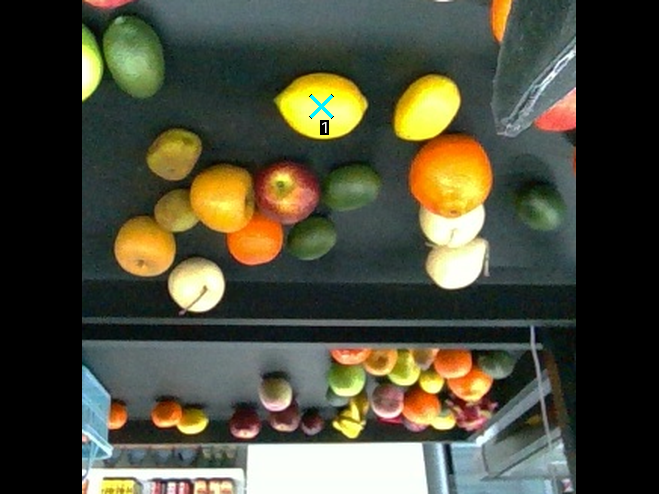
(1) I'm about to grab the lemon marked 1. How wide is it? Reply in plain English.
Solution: Approximately 3.1 inches.
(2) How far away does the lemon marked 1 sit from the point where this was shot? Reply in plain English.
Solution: I'd estimate 24.6 inches.
